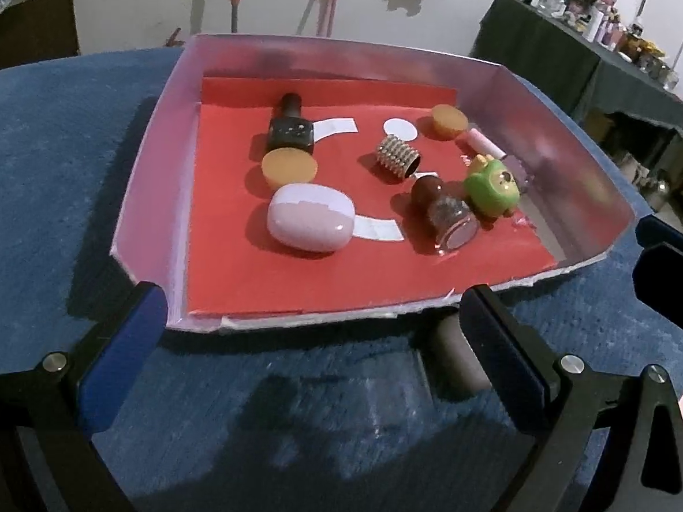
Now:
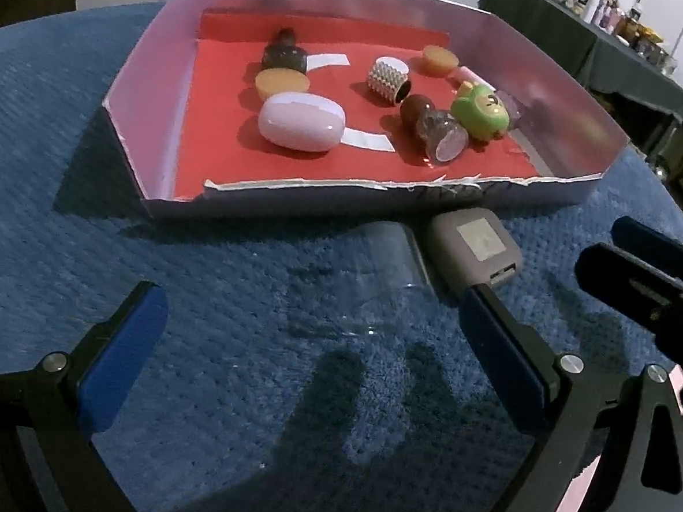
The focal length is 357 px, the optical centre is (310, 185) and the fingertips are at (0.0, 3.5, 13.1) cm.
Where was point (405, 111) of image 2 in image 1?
[416, 193]
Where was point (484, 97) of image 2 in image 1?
[497, 174]
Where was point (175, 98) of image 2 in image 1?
[180, 188]
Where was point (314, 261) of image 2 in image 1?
[325, 369]
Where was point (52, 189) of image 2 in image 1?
[62, 288]
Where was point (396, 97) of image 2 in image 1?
[406, 173]
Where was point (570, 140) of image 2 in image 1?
[577, 204]
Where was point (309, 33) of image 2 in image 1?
[315, 97]
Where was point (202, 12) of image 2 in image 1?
[204, 75]
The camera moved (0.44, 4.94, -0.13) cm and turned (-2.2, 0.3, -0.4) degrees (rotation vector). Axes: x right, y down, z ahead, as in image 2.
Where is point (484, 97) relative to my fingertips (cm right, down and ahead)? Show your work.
In image 1: (497, 174)
Lens distortion: too large to triangulate
Depth: about 23.3 cm
Right of the camera: about 12.7 cm
Down from the camera: about -6.4 cm
Offset = (right, down, depth) - fingertips = (12.7, -6.4, 23.3) - (0.0, 3.5, 13.1) = (12.7, -9.9, 10.2) cm
Between the fingers? no
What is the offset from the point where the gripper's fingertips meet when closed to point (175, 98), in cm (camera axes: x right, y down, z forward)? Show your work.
In image 1: (180, 188)
Lens distortion: too large to triangulate
Depth: about 22.5 cm
Right of the camera: about -9.2 cm
Down from the camera: about -5.9 cm
Offset = (right, down, depth) - fingertips = (-9.2, -5.9, 22.5) - (0.0, 3.5, 13.1) = (-9.2, -9.4, 9.4) cm
Between the fingers? no
